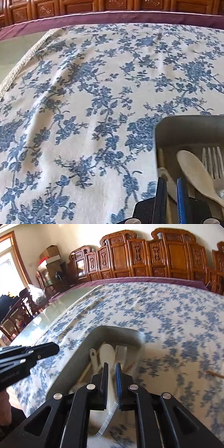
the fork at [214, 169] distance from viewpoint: 21.4 centimeters
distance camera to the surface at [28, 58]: 50.3 centimeters
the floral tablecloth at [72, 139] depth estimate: 28.9 centimeters
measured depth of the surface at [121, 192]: 22.0 centimeters
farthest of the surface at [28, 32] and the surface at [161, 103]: the surface at [28, 32]
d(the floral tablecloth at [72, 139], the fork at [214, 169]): 19.4 centimeters
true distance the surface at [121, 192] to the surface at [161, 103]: 16.3 centimeters
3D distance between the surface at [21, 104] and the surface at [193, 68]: 35.0 centimeters
